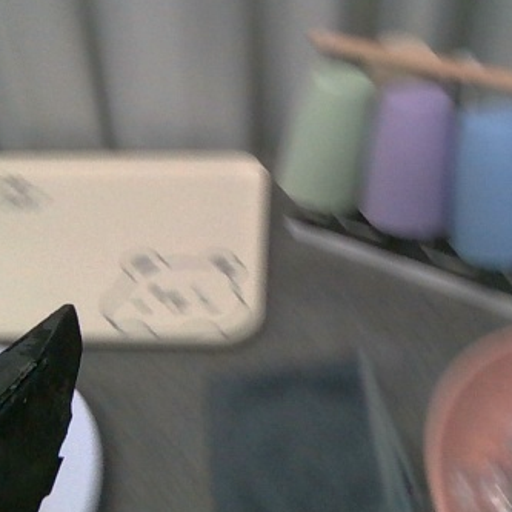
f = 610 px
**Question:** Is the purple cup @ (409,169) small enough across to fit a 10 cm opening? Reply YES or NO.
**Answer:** YES.

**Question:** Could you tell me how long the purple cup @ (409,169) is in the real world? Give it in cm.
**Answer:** 12.9 cm.

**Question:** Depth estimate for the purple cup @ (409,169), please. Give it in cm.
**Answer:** 48.3 cm.

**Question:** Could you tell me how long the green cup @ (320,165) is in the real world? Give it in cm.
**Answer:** 13.1 cm.

